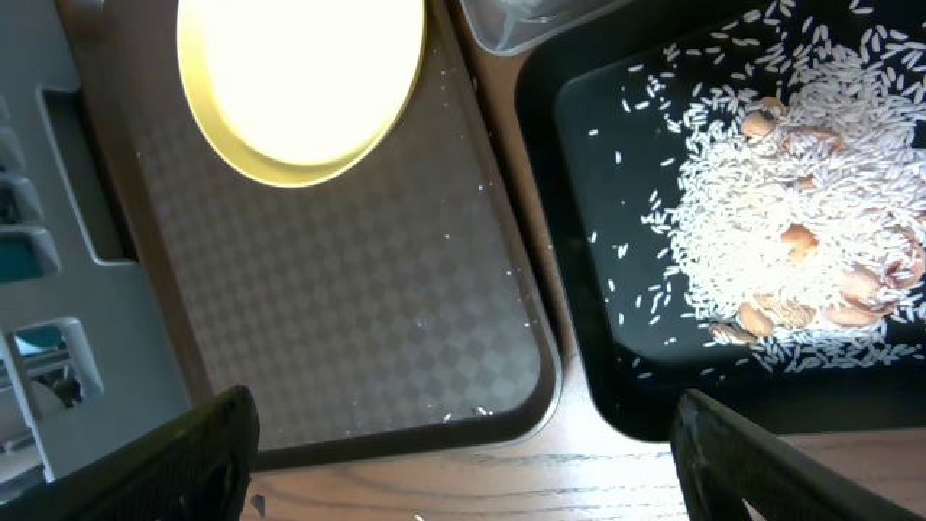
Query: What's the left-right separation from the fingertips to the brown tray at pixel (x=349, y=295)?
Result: 0.073 m to the left
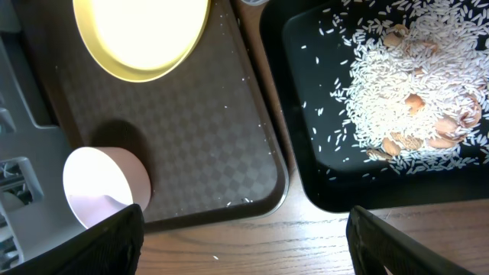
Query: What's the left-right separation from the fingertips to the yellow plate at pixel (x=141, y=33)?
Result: 0.120 m to the left
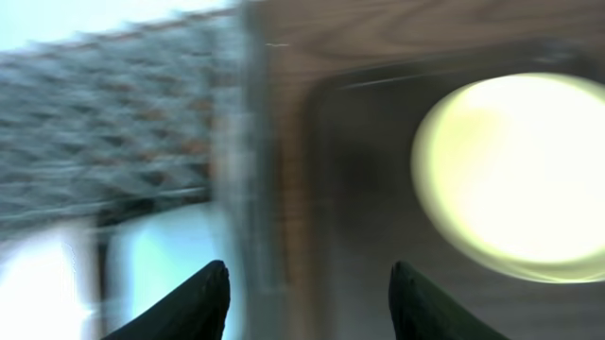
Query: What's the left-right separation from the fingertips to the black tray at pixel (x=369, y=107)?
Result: 0.067 m to the right
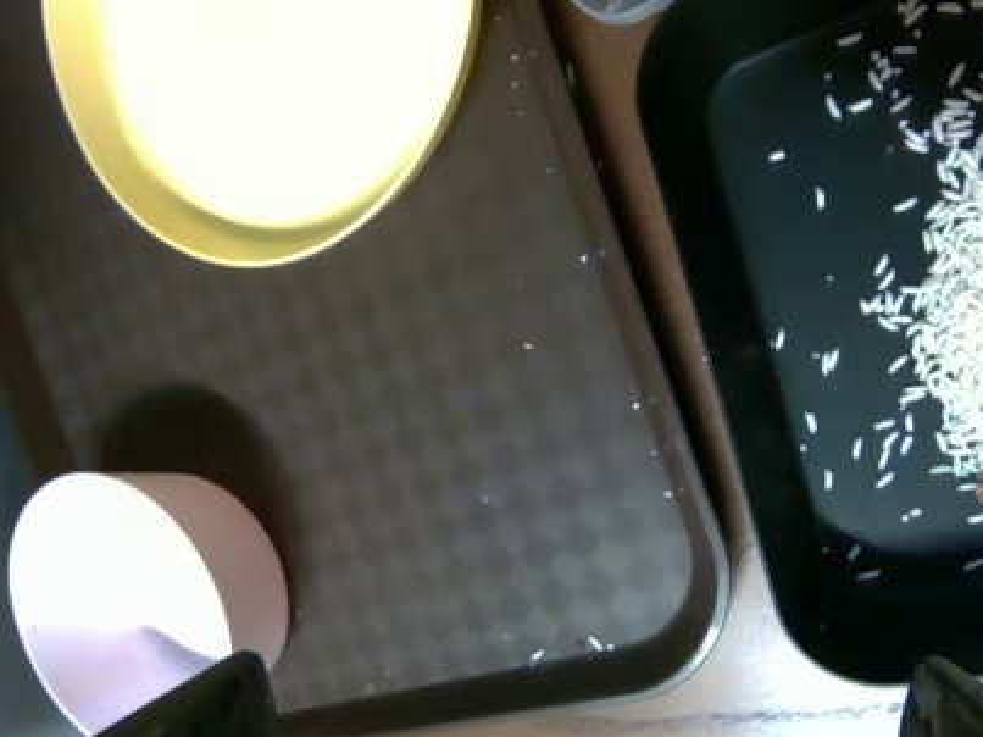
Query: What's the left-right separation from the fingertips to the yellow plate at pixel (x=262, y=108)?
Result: 0.118 m to the left
